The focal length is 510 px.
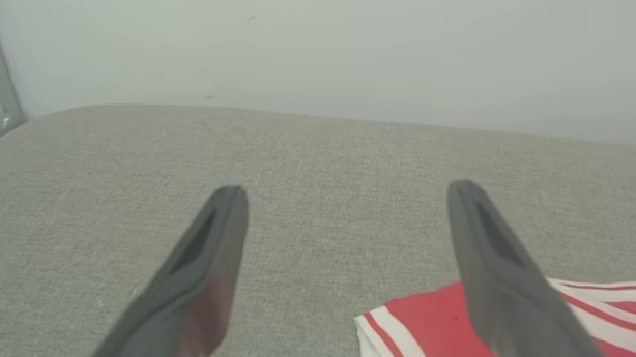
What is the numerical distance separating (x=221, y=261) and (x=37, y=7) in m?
0.702

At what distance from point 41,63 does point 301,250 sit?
570 mm

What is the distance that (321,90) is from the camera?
0.645 m

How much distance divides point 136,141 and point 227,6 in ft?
0.827

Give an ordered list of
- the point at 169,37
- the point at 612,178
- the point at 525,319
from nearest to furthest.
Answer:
1. the point at 525,319
2. the point at 612,178
3. the point at 169,37

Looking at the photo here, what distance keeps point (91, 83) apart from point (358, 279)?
0.565 meters

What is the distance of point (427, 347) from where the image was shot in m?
0.235

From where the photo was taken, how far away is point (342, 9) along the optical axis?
0.587 m

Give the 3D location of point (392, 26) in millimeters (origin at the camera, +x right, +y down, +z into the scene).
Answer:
(86, -179, 585)

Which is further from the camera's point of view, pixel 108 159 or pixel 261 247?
pixel 108 159

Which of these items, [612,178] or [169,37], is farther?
[169,37]

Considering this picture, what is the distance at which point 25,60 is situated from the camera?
70.8 centimetres

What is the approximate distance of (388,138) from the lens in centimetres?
44.1

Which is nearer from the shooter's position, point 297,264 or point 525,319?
point 525,319

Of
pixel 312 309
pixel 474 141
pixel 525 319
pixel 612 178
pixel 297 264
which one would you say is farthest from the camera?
pixel 474 141

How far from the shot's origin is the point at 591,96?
1.900ft

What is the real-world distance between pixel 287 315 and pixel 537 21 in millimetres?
459

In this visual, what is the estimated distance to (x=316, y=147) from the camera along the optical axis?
42.0 centimetres

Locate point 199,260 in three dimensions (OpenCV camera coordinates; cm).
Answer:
(-1.9, 1.3, 8.6)

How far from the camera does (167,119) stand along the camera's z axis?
18.81 inches

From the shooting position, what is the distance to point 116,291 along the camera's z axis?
0.285 metres

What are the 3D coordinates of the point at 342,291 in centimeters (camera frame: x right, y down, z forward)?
(1.3, 6.1, 27.9)

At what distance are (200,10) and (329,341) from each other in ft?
1.601
